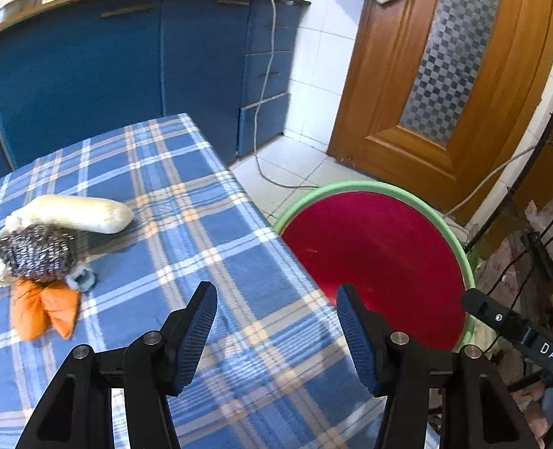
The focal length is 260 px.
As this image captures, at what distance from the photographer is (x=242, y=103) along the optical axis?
3.216ft

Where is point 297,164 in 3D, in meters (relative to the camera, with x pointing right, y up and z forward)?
(0.104, 0.297, 1.261)

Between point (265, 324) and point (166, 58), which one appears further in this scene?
point (166, 58)

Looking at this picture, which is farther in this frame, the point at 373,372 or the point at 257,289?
the point at 257,289

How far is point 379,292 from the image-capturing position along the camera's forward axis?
40.2 centimetres

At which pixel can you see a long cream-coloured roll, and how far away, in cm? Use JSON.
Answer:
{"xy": [84, 213], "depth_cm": 14.7}

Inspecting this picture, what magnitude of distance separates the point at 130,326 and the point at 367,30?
1.191 m

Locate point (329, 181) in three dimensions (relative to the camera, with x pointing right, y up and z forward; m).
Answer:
(0.253, 0.206, 1.204)

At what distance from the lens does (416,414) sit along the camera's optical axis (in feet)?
0.144

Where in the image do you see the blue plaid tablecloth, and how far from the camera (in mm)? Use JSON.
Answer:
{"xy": [167, 194], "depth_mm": 230}

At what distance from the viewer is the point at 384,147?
110.8cm

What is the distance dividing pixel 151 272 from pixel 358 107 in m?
1.143

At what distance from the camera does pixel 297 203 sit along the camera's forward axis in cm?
28.5

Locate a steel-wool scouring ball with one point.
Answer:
(35, 254)

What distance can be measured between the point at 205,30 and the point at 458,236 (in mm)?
1402

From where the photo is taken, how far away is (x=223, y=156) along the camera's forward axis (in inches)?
42.59

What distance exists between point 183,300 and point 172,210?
0.290 ft

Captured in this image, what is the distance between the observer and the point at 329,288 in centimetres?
44.1

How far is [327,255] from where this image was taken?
37.7cm
